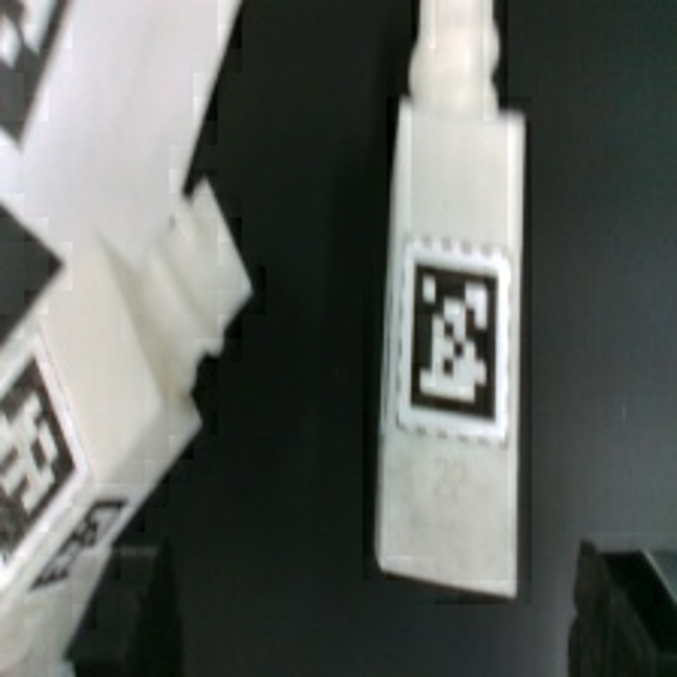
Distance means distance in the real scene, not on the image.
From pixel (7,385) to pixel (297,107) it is 0.089 metres.
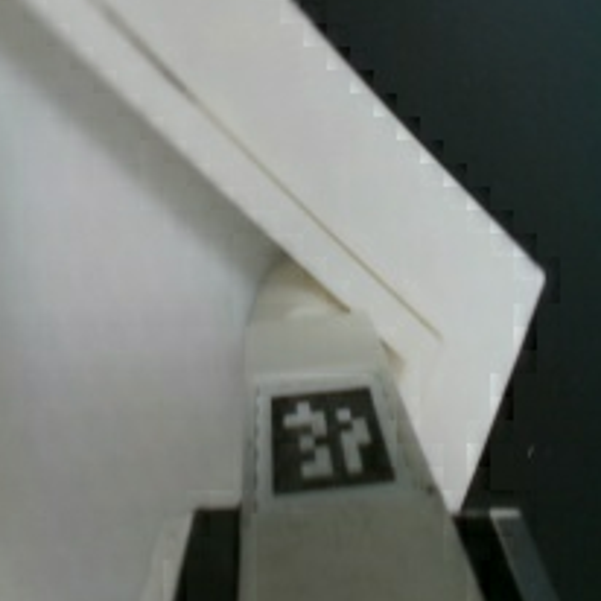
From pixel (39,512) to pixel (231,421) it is 0.061 metres.
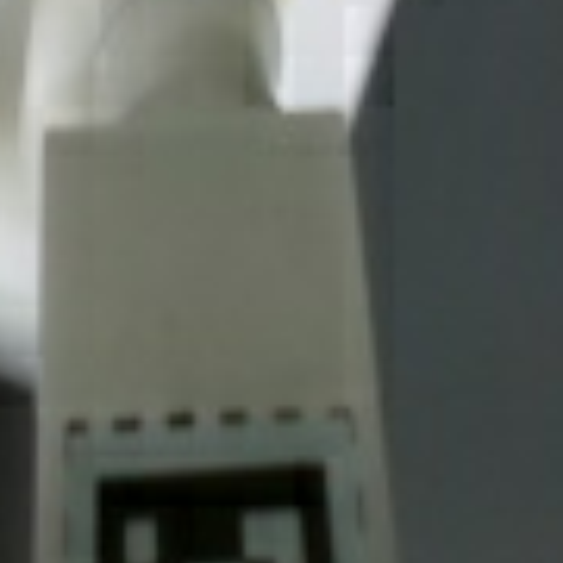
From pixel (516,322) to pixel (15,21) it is 0.148 metres.
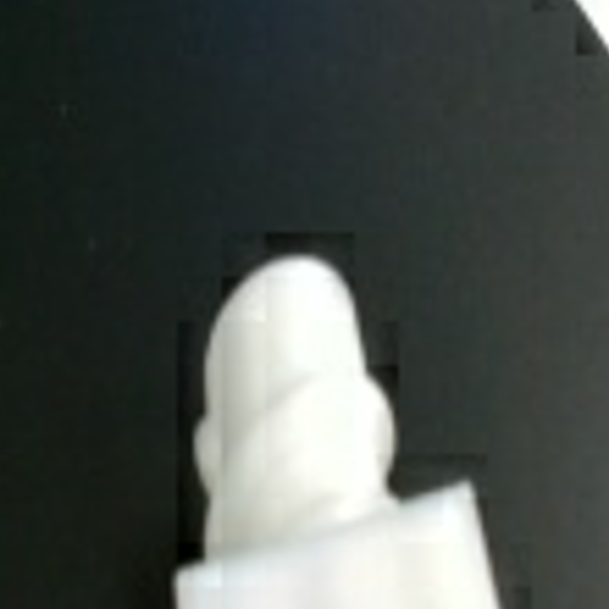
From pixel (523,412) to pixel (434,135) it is 0.036 metres.
